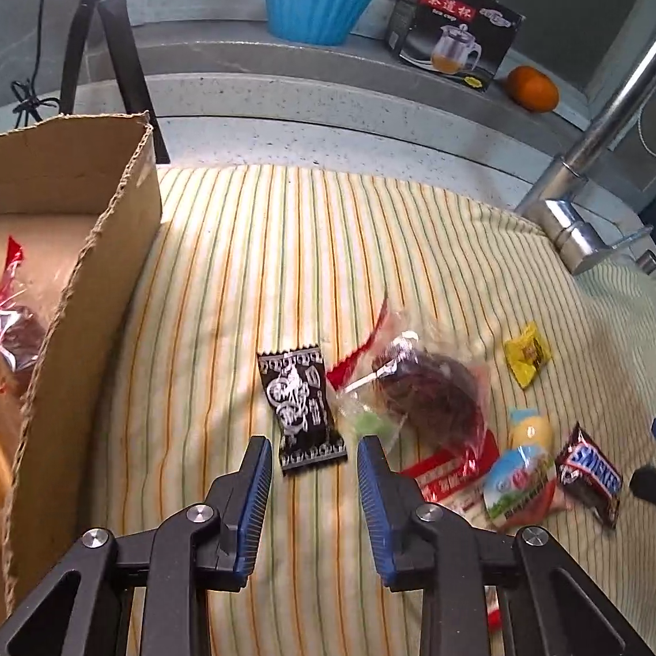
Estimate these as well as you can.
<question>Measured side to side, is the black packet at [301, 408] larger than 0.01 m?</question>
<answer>yes</answer>
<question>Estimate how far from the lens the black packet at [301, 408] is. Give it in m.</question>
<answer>0.143</answer>
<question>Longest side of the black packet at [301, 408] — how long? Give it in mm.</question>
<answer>50</answer>
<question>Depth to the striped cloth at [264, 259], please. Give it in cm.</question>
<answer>18.1</answer>
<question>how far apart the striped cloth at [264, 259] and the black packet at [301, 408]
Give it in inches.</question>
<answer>3.3</answer>
